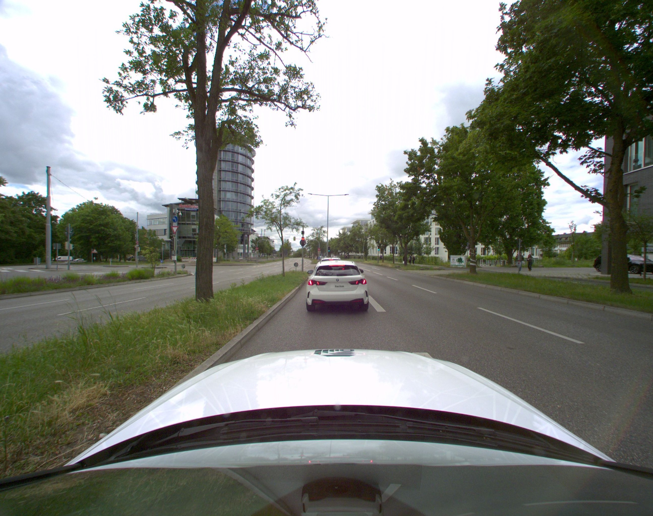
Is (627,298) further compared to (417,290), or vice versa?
(417,290)

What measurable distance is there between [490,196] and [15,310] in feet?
72.1

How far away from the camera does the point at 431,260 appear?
1474 inches

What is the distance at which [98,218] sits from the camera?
46985 millimetres

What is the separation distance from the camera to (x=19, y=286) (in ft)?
36.5

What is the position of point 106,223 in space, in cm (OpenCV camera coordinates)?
(-4338, -639, 4718)

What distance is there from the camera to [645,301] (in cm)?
634

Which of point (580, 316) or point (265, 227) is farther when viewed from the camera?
point (265, 227)

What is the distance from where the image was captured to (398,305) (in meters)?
7.74

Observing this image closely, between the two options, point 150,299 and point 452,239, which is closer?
point 150,299

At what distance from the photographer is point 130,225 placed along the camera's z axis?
2150 inches

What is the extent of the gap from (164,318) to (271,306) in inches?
118

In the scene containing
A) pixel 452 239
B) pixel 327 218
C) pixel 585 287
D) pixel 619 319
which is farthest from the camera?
pixel 327 218

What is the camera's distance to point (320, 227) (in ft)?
262

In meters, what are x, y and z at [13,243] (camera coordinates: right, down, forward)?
(-60.63, -2.56, 46.70)

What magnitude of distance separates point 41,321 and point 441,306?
10.9 m

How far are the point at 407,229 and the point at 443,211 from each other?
13.6m

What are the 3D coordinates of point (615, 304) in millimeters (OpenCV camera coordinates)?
(7689, 1280, 6605)

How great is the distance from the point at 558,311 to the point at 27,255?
94.2 meters

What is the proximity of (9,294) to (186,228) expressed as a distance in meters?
60.1

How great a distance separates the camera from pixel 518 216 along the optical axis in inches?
1115

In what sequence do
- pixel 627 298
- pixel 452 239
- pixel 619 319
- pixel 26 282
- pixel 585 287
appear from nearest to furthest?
1. pixel 619 319
2. pixel 627 298
3. pixel 585 287
4. pixel 26 282
5. pixel 452 239

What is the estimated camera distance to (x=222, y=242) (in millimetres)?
54615
